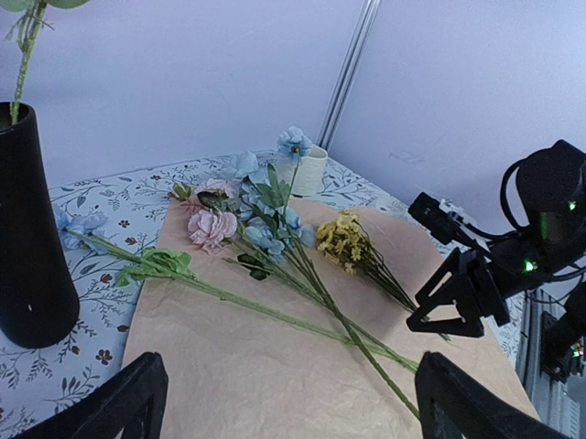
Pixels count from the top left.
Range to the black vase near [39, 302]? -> It's 20 cm away.
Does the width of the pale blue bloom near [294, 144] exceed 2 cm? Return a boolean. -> True
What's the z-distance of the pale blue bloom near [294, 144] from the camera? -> About 51 cm.
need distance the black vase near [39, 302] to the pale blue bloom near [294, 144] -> That's roughly 43 cm.
